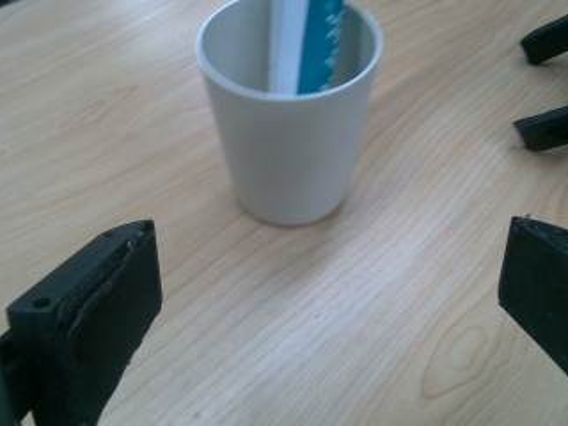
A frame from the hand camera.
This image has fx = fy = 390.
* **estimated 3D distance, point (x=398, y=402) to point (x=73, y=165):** 9.2 inches.
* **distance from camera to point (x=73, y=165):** 9.9 inches.
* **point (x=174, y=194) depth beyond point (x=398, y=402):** 2.7 inches.
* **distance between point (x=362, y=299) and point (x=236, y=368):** 2.8 inches.
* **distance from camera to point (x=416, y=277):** 7.9 inches.
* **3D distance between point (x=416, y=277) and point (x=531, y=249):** 4.8 inches.
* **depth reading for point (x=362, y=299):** 7.7 inches.
